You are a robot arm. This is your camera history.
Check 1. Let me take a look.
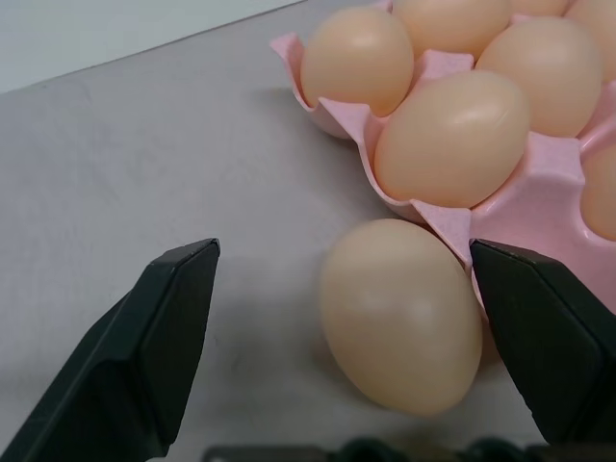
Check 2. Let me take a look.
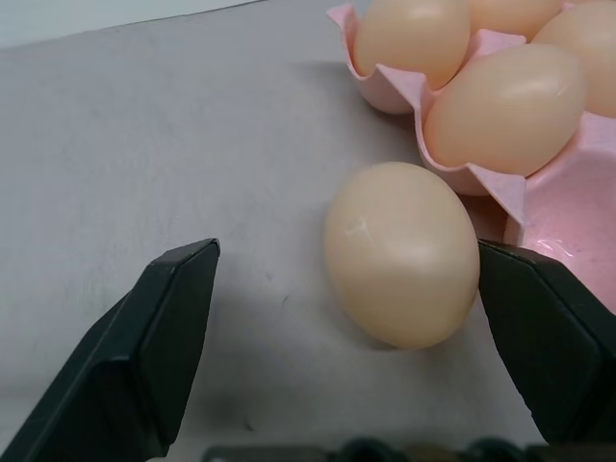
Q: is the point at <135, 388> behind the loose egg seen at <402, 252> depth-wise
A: no
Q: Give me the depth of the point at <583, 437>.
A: About 6.2 centimeters from the camera.
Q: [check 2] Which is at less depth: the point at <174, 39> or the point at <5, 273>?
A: Should be the point at <5, 273>.
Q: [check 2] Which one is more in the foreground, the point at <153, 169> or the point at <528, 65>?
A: The point at <528, 65> is closer.
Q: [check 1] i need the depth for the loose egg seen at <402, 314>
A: It's 8.1 centimeters away.
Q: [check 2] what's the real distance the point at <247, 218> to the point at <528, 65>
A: My estimate is 9.2 centimeters.
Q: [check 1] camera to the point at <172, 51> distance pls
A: It's about 17.6 centimeters away.
